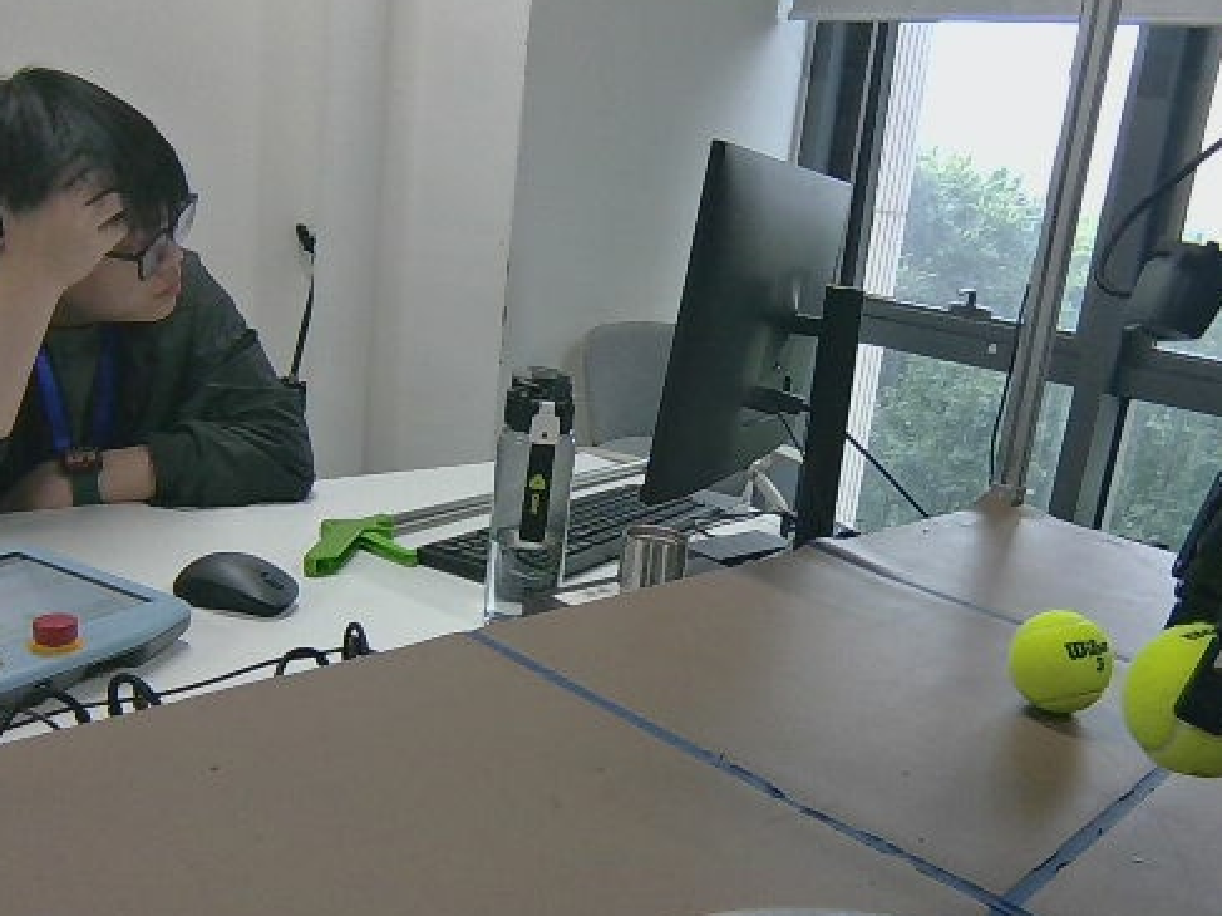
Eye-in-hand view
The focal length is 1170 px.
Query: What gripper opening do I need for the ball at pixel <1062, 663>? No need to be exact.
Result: roughly 0.06 m
